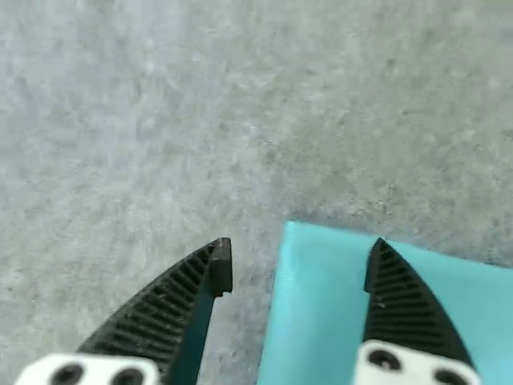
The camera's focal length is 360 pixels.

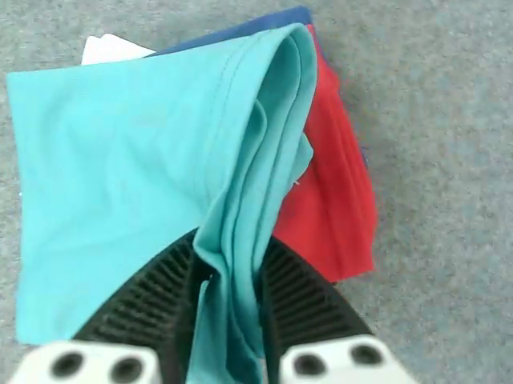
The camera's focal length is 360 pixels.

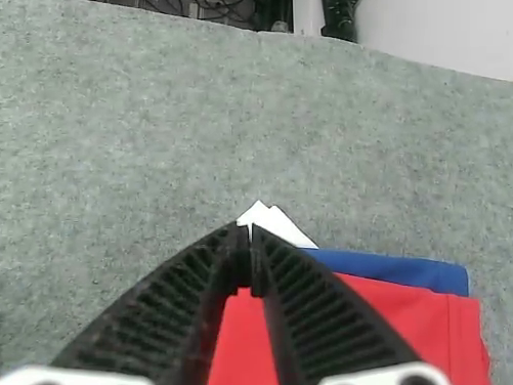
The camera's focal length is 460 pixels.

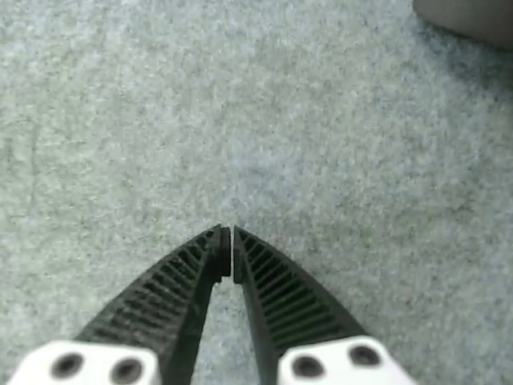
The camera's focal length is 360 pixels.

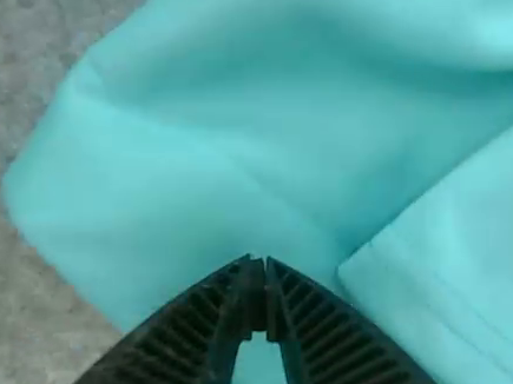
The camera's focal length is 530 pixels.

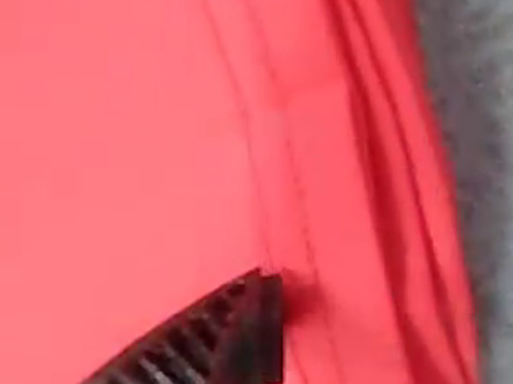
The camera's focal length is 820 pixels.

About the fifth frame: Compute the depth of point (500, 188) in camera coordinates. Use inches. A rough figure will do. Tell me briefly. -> Along the camera's viewing axis, point (500, 188) is 5 inches out.
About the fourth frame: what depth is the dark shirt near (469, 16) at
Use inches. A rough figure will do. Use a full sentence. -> The distance from the camera to the dark shirt near (469, 16) is 5 inches.
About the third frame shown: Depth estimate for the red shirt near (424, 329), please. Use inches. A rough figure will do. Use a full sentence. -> The distance from the camera to the red shirt near (424, 329) is 11 inches.
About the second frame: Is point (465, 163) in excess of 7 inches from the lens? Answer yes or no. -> yes
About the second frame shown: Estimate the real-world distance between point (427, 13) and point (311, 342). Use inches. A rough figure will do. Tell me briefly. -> The 3D distance between point (427, 13) and point (311, 342) comes to 12 inches.
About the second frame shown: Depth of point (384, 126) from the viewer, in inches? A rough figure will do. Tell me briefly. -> In camera coordinates, point (384, 126) has a depth of 11 inches.
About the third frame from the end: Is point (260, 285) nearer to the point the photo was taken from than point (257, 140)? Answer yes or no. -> yes
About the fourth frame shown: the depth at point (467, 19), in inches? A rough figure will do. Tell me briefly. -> Point (467, 19) lies at roughly 5 inches from the camera.
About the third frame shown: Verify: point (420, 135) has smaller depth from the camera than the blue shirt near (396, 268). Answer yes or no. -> no
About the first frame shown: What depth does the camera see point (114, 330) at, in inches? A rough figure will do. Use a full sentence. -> Relative to the camera, point (114, 330) sits at a depth of 3 inches.
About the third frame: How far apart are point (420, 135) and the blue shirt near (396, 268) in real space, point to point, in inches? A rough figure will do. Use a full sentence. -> The direct distance between point (420, 135) and the blue shirt near (396, 268) works out to 5 inches.
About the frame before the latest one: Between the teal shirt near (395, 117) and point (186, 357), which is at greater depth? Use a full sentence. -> Of the teal shirt near (395, 117) and point (186, 357), the one sitting further away is the teal shirt near (395, 117).
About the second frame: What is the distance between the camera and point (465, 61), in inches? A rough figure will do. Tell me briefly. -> Point (465, 61) is at a depth of 11 inches.
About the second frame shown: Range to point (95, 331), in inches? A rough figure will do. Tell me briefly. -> The depth of point (95, 331) is 3 inches.
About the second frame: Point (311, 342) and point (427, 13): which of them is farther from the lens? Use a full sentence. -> In terms of distance to the camera, between point (311, 342) and point (427, 13) the larger belongs to point (427, 13).
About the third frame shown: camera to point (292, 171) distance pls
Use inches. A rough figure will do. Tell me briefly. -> The picture puts point (292, 171) at a depth of 14 inches.
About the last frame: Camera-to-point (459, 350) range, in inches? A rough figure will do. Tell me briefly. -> The range from the camera to point (459, 350) is 6 inches.
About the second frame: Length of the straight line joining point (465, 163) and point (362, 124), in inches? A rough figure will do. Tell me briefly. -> Point (465, 163) and point (362, 124) sit about 3 inches from each other.
